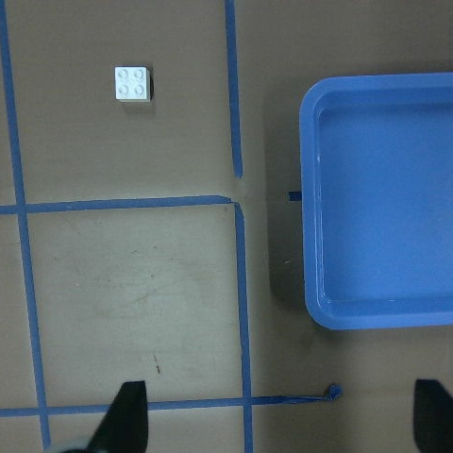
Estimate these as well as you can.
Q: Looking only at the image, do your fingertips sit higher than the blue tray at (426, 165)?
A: no
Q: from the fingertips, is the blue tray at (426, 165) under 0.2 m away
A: no
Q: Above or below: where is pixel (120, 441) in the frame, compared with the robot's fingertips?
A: below
